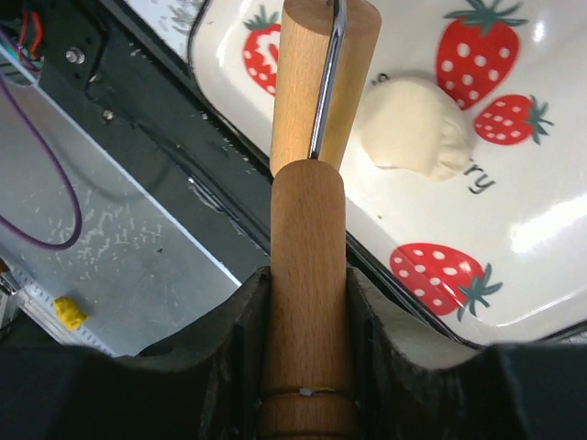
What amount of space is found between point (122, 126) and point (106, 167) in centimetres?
6.2

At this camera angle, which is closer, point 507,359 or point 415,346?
point 507,359

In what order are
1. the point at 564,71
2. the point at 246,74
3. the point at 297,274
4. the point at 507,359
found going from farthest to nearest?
the point at 246,74 > the point at 564,71 > the point at 297,274 > the point at 507,359

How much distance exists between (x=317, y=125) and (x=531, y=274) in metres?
0.22

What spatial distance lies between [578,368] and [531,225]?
0.912 ft

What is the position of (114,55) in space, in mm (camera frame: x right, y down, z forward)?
(-156, -144, 353)

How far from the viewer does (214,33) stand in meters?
0.30

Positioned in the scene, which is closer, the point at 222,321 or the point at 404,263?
the point at 222,321

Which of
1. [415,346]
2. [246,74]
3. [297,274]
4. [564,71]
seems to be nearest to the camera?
[415,346]

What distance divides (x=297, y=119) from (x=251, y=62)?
0.476 feet

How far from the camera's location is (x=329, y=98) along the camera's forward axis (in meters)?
0.16

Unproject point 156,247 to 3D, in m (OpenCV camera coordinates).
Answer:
(-0.154, 0.032, 0.453)

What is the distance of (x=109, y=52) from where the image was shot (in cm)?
35.3

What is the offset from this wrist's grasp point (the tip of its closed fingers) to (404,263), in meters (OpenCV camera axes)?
(0.087, 0.016, 0.178)

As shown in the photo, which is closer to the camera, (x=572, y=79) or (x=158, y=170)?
(x=572, y=79)

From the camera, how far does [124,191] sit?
1.409 ft

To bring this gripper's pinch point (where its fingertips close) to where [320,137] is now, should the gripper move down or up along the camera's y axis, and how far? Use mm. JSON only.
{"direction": "up", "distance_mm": 55}

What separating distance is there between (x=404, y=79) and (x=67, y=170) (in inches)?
15.10

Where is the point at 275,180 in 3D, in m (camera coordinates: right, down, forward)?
(-0.007, -0.016, 0.157)

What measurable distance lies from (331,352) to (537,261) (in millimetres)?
237

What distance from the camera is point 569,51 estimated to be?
0.21m

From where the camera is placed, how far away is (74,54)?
0.36 meters

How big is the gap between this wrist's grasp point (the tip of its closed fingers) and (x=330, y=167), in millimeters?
42

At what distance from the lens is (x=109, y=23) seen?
0.34 metres

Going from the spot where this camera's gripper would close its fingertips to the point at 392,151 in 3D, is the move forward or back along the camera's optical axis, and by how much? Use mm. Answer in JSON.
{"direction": "forward", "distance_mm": 132}

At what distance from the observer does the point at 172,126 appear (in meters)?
0.36

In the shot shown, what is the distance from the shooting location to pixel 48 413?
0.03 m
